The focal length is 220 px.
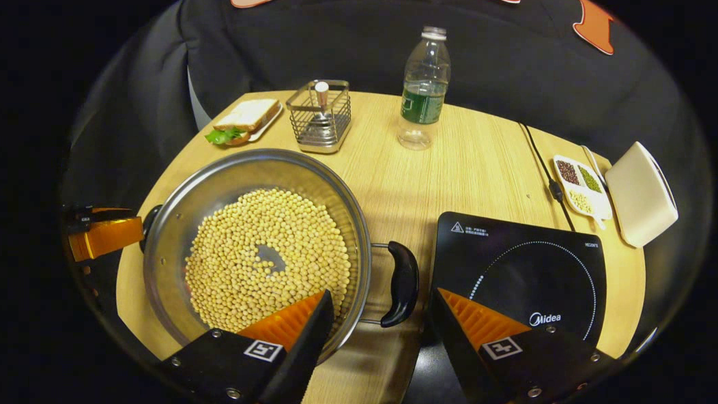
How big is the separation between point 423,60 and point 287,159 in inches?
8.04

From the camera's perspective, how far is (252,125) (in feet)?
1.091

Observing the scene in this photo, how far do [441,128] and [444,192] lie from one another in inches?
6.66

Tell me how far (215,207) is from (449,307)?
277mm

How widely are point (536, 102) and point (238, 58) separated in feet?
2.817

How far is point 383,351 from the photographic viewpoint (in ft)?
0.526

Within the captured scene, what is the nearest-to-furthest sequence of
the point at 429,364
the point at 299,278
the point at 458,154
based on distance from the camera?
the point at 429,364, the point at 299,278, the point at 458,154

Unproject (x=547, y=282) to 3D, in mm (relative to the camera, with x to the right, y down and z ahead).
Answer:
(185, 94, 142)

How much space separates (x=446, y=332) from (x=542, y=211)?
26.9cm

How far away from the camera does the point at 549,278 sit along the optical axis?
14.4 cm

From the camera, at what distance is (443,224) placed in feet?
0.650

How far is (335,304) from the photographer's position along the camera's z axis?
18.1cm

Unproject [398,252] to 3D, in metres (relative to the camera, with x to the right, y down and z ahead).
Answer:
(0.035, 0.050, 0.185)

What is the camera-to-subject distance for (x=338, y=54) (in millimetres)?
415

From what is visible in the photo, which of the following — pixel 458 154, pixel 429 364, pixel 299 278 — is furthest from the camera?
pixel 458 154

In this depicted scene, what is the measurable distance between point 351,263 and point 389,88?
479 millimetres

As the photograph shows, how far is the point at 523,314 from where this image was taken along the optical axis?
0.422 ft

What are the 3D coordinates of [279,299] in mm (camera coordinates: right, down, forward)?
(-82, 110, 188)

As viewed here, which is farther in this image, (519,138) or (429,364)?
(519,138)

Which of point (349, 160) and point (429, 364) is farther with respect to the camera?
point (349, 160)

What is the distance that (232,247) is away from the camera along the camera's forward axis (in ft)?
0.719

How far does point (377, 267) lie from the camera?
0.218 m

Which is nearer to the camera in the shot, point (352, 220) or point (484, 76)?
point (352, 220)
